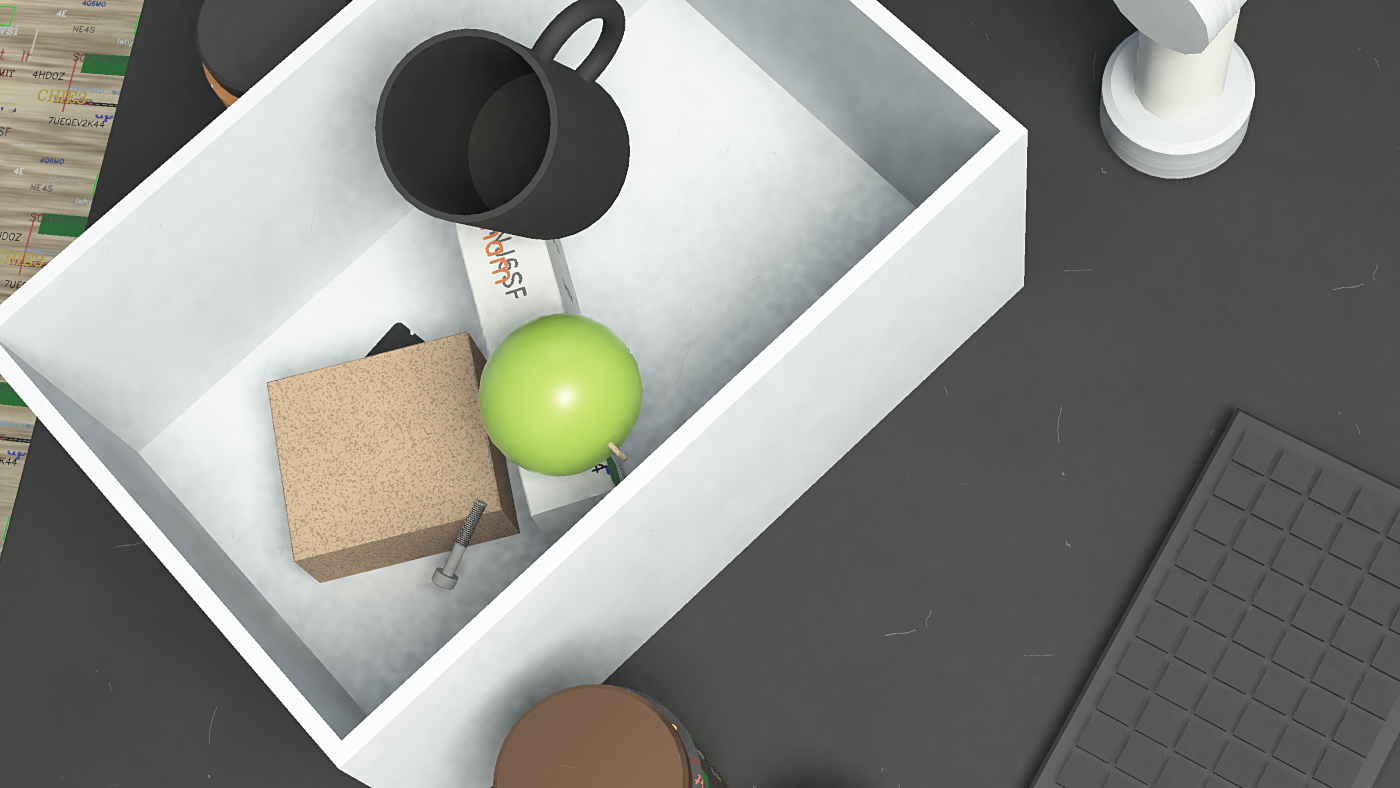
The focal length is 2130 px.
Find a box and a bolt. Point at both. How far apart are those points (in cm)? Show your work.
Box: pixel (388, 458), depth ≈ 100.4 cm
Bolt: pixel (458, 549), depth ≈ 98.6 cm
Gap in the image plane ≈ 5.4 cm
Depth gap = 100.4 - 98.6 = 1.8 cm
Straight-line distance = sqrt(gap in the image plane^2 + depth gap^2) = sqrt(5.4^2 + 1.8^2) = 5.7 cm
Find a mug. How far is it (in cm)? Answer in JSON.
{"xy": [497, 126], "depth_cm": 98.0}
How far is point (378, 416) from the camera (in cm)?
101.2
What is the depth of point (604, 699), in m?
0.850
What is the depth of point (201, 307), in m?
1.018
